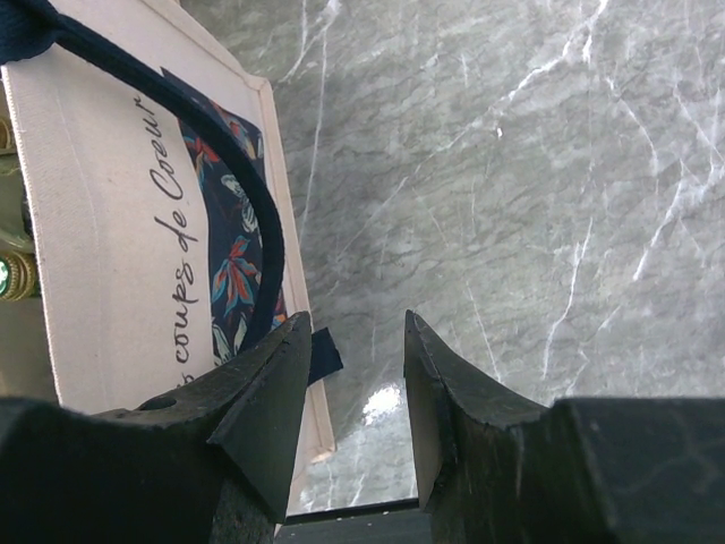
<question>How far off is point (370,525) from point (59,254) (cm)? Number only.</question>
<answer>33.9</answer>
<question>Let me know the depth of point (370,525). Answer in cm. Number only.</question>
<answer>37.9</answer>
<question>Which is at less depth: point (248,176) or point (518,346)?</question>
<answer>point (248,176)</answer>
